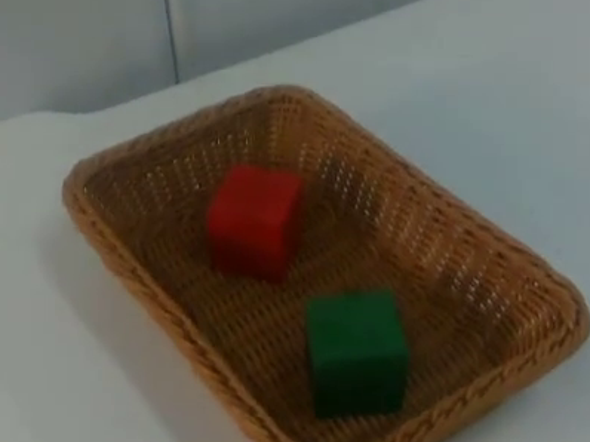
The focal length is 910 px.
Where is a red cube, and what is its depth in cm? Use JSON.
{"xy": [255, 205], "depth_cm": 55.0}
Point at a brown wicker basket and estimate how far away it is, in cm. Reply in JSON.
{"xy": [492, 319], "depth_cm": 52.9}
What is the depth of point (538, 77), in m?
0.737
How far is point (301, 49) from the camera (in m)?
0.787
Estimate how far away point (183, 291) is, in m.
0.575
